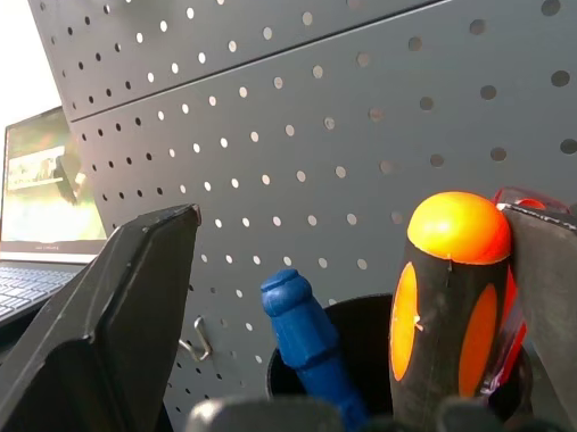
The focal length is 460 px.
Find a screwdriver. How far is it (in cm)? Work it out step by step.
Pixel: (450, 298)
Opposite edges: (394, 299), (501, 321)
Apparent span = √((501 − 394)² + (321 − 299)²) = 109 px
Actual span ≈ 2.4 cm
Depth = focal length × actual span / apparent span = 460 × 2.4 / 109 = 10.1 cm
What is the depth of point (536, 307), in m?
0.087
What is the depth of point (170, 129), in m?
0.321
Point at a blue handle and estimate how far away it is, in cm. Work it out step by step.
Pixel: (304, 338)
Opposite edges: (288, 366), (338, 341)
Apparent span = √((338 − 288)² + (366 − 341)²) = 56 px
Actual span ≈ 2.0 cm
Depth = focal length × actual span / apparent span = 460 × 2.0 / 56 = 16.4 cm
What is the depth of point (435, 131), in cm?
22.6
